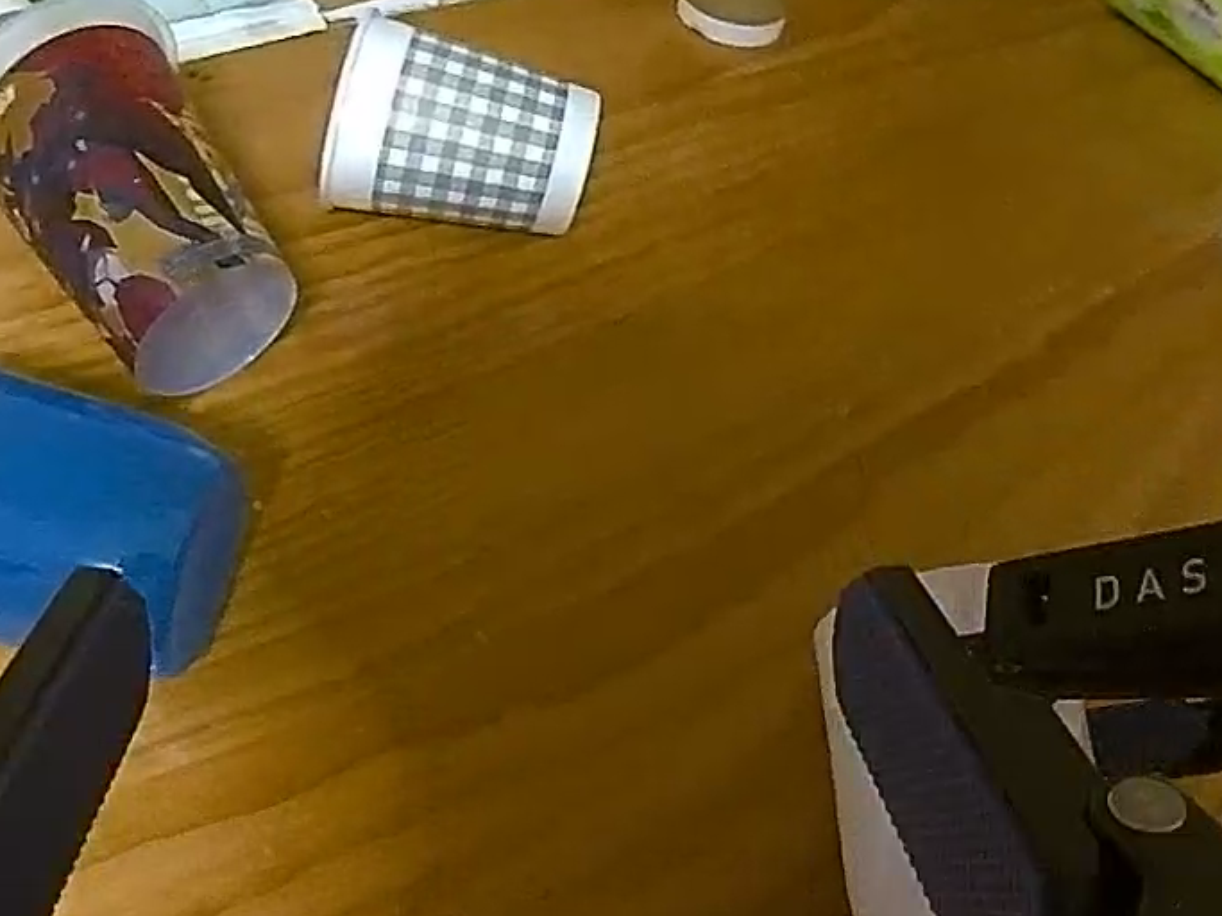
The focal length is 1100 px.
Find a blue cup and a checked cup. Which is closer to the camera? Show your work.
Blue cup: pixel (22, 507), depth ≈ 23.5 cm
Checked cup: pixel (458, 149), depth ≈ 35.2 cm
Comparison: 23.5 < 35.2
Closer to the camera: blue cup
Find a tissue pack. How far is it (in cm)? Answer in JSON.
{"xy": [1219, 4], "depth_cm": 50.9}
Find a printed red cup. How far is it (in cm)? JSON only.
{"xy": [118, 212], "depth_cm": 29.7}
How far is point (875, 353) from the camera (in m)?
0.37
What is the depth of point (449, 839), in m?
0.24
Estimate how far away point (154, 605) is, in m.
0.23
